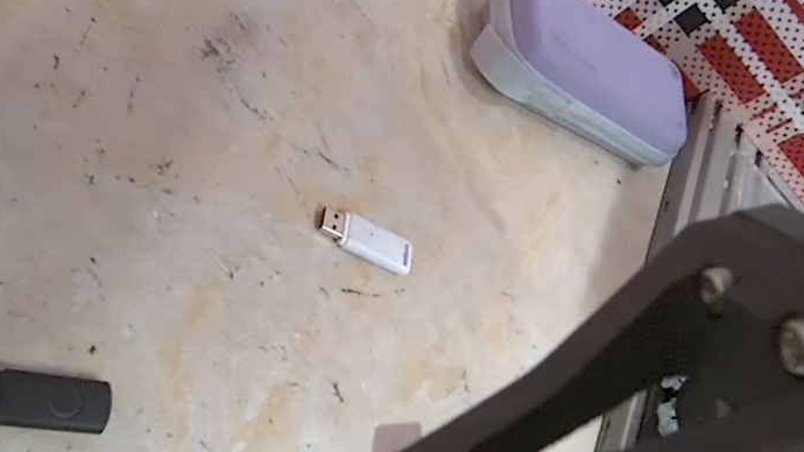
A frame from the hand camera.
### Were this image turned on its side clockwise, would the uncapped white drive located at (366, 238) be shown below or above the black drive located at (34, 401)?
below

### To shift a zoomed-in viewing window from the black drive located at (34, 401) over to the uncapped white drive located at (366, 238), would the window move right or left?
right

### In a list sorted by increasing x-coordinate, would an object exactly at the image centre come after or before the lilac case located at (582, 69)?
before

